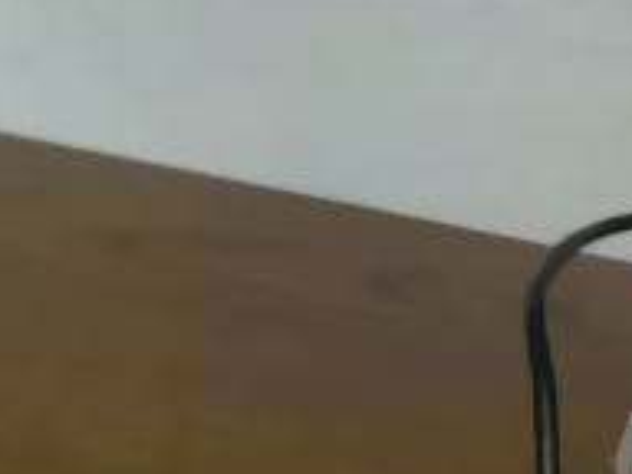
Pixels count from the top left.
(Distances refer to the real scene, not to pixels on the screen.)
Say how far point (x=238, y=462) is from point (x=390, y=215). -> 25cm
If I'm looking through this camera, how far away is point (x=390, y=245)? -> 58cm
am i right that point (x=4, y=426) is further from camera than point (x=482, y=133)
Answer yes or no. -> no
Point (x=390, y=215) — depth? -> 61cm
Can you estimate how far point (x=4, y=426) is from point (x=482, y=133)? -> 32cm
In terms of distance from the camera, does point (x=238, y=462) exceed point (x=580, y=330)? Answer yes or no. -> no
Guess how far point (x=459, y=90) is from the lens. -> 60cm
